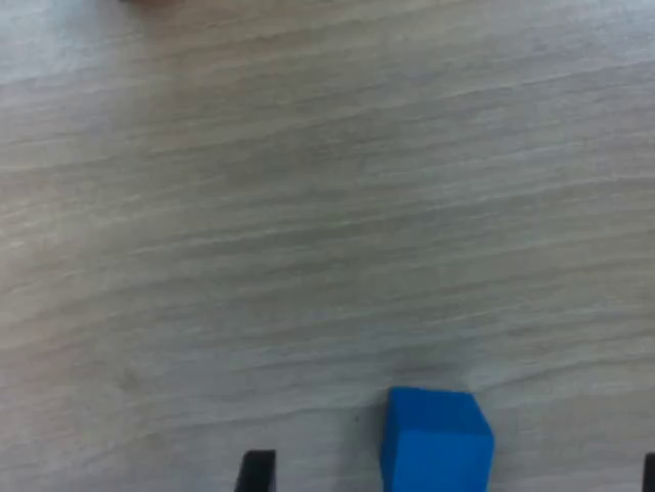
Prompt: what is distance of pixel (420, 220) to the camera
Response: about 17.6 cm

Prompt: what is distance of pixel (541, 343) to the camera
Response: about 18.4 cm

Prompt: what is distance of pixel (523, 452) to the camera
Response: about 19.1 cm

Prompt: what is distance of pixel (407, 391) to the camera
Response: about 18.4 cm

